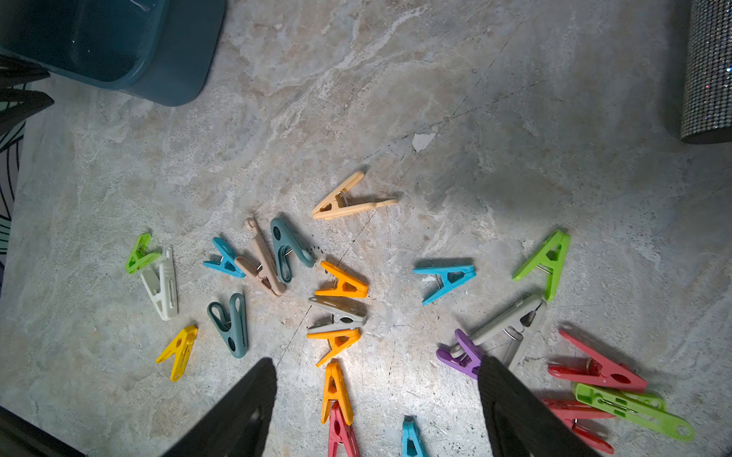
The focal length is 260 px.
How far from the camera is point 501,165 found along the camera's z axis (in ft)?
0.68

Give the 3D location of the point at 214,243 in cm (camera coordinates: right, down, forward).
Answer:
(-15.6, 1.6, 25.8)

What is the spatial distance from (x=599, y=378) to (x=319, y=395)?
0.22 m

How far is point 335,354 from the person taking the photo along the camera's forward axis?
0.746ft

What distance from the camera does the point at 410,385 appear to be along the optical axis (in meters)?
0.22

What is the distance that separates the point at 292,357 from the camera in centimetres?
24.6

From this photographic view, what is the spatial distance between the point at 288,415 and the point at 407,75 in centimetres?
31.4

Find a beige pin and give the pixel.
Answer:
(331, 201)

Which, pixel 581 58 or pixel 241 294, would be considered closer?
pixel 581 58

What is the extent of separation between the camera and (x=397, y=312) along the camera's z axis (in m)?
0.23

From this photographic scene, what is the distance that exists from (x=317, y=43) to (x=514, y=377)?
11.10 inches

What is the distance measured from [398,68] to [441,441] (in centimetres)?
30.0

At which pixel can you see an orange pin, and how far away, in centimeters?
[342,285], 22.7 centimeters

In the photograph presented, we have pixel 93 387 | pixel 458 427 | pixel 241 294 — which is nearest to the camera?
pixel 458 427

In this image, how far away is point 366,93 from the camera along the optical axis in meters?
0.23

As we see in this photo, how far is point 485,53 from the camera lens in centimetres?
21.2

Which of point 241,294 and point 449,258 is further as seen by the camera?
point 241,294

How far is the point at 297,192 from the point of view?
0.25m

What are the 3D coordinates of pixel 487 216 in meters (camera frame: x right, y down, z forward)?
(0.096, -0.008, 0.210)

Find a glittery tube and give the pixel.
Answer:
(708,67)
